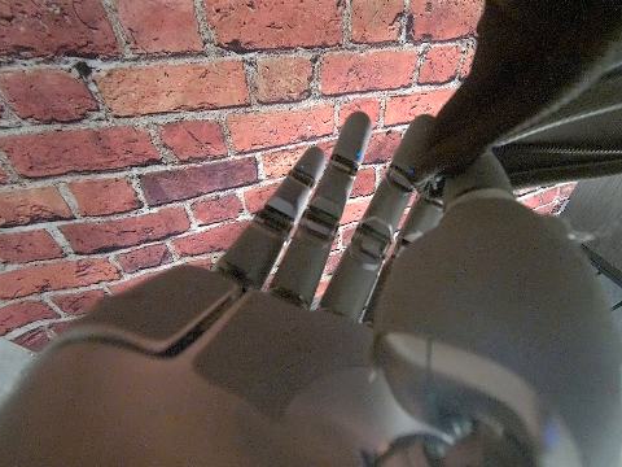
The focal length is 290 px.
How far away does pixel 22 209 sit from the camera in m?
0.512

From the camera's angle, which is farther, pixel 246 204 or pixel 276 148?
pixel 246 204

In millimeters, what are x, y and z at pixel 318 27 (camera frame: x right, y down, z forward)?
(14, -278, 436)

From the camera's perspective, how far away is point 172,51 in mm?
424

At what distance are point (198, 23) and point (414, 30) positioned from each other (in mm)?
321

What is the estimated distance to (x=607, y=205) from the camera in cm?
152.4

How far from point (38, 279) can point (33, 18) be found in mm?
398

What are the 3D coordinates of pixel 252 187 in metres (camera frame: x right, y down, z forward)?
(-0.106, -0.079, 0.573)

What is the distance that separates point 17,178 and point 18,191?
21mm

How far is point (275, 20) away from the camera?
0.422m

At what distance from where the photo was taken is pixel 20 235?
1.762ft

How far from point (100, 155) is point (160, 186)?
0.081m

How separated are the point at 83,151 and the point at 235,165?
20.1 cm

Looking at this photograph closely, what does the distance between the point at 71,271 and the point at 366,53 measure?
2.052 ft

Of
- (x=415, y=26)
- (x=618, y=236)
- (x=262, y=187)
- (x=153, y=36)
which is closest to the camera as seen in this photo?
(x=153, y=36)

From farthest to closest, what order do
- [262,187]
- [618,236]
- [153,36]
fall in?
[618,236] → [262,187] → [153,36]

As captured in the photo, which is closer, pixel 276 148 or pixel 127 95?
pixel 127 95

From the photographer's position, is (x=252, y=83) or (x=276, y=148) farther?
(x=276, y=148)

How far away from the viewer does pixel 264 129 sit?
1.663 feet

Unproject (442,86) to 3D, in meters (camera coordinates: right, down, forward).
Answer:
(0.259, -0.266, 0.537)

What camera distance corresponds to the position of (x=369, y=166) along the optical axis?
1.995 feet

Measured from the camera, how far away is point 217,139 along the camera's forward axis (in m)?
0.501

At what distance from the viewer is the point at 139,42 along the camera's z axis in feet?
1.355
